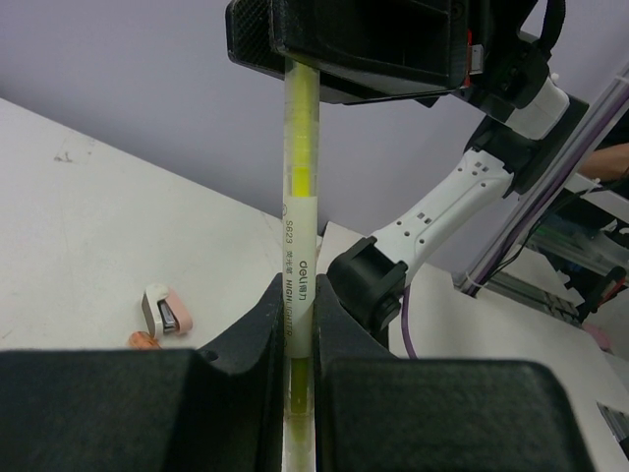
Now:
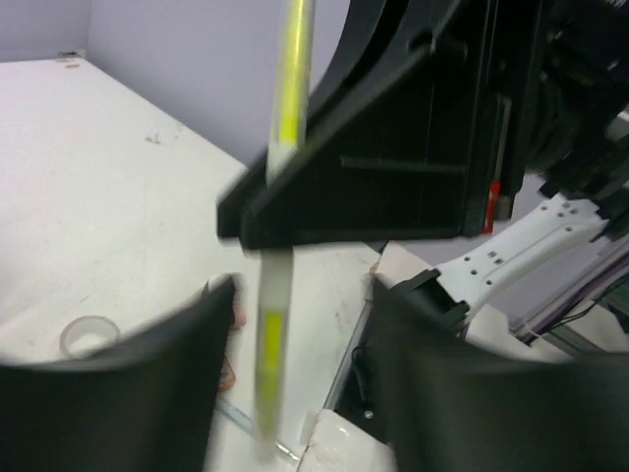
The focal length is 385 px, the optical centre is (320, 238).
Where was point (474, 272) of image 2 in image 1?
[407, 234]
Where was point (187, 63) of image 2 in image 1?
[87, 74]
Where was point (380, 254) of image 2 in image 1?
[322, 237]
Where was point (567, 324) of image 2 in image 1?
[503, 271]
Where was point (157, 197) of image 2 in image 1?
[77, 216]
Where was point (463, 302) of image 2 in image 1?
[401, 262]
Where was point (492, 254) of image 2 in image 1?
[421, 215]
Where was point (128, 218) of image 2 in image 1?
[46, 243]
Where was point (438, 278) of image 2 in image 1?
[375, 244]
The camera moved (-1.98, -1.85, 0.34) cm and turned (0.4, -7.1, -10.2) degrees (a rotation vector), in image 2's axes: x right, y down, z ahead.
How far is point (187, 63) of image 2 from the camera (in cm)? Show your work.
In image 1: (87, 74)
Lens distortion: small
With the camera's turn undone = (87, 74) rotated by (-0.4, 7.1, 10.2) degrees = (178, 54)
Parallax in x = 178 - 187 = -9 px, too small to triangulate
Estimated depth ≈ 72.0 cm
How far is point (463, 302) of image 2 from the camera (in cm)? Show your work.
In image 1: (401, 262)
Lens distortion: small
With the camera's turn undone = (401, 262) rotated by (-0.4, 7.1, 10.2) degrees = (446, 284)
Parallax in y = 284 - 302 = -18 px
Pixels from centre = 284 - 238 = 46 px
Depth = (focal length * move down - pixels from centre * move ahead) / parallax = (385 * (-1.85) - 46 * 0.34) / (-18) = (-712.25 - 15.64) / (-18) = -727.89 / (-18) = 40.4 cm
